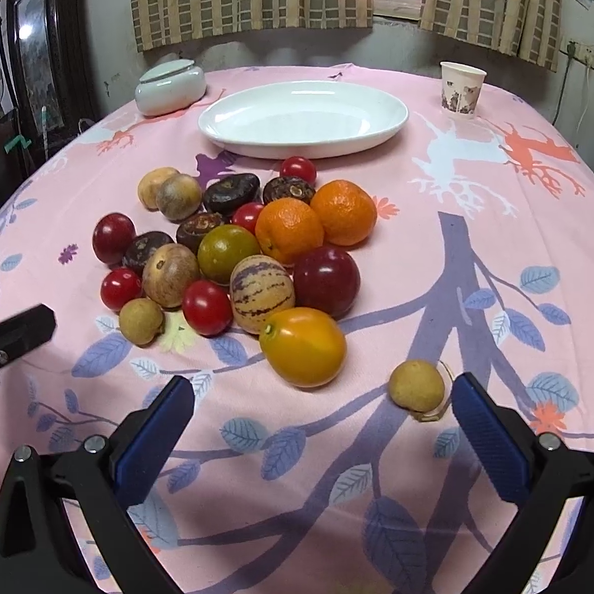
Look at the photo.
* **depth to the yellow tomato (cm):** 13.6
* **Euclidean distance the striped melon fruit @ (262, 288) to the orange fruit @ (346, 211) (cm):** 8.0
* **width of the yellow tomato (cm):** 3.6
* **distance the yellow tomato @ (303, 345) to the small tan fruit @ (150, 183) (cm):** 21.8
